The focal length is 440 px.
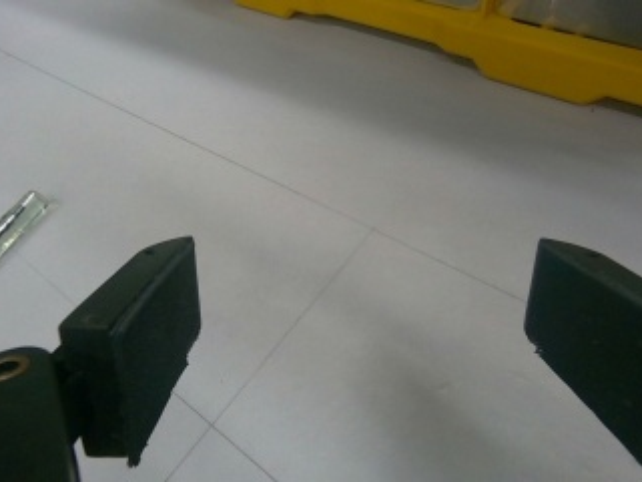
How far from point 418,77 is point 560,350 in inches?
7.46

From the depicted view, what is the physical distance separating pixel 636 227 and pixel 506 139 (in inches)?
2.60

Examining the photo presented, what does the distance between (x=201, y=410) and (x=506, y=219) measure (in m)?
0.14

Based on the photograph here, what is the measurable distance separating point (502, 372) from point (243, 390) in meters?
0.08

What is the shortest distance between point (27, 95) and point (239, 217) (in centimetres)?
18.7

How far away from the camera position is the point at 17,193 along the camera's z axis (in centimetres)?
21.6

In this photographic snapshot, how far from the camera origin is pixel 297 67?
0.26 metres

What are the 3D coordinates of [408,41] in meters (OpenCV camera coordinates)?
(0.053, -0.120, 0.262)

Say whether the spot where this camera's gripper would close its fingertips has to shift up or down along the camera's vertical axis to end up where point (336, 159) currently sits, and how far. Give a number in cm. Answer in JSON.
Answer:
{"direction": "up", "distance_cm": 4.5}

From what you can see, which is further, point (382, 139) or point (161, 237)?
point (382, 139)

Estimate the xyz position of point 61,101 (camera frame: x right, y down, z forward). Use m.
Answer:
(-0.158, -0.085, 0.263)

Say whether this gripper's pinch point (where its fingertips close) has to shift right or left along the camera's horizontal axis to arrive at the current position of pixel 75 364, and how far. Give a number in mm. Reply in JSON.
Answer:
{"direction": "left", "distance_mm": 45}

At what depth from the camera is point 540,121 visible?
209 millimetres

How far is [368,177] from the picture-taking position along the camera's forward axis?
0.649ft

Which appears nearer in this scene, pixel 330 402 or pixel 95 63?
pixel 330 402

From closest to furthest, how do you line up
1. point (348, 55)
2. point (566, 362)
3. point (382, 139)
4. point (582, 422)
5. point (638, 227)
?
point (566, 362) < point (582, 422) < point (638, 227) < point (382, 139) < point (348, 55)

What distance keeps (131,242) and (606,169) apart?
0.21 metres

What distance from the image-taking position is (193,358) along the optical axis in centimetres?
15.3

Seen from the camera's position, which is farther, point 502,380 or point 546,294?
point 502,380

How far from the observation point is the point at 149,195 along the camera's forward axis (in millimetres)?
206

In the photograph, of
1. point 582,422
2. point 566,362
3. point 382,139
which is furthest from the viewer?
point 382,139

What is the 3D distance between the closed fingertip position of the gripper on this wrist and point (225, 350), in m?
0.07

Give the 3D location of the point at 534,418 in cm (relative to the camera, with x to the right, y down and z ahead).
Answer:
(6.4, 5.4, 13.0)

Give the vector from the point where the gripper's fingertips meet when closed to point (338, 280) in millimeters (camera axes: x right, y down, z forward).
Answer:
(-3, 9, 55)

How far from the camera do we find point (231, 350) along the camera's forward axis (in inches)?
6.05

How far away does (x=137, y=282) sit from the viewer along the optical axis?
2.98 inches

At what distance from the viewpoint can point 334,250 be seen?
6.92 inches
